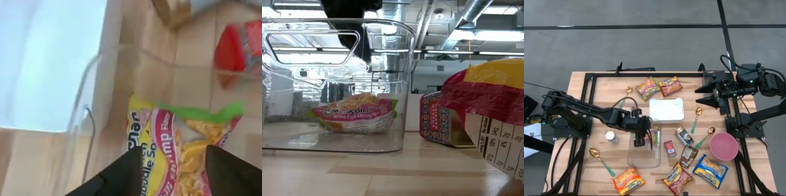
How far left or right should I steer the arm to line up with the lime-chili noodle packet at (177, 173)?
right by 0.007 metres
How much more forward travel do the fingers need to be level with the lime-chili noodle packet at (177, 173)?
approx. 0.064 metres
Based on the wrist camera, what up or down move of the end effector aligns it with the lime-chili noodle packet at (177, 173)?
down by 0.053 metres
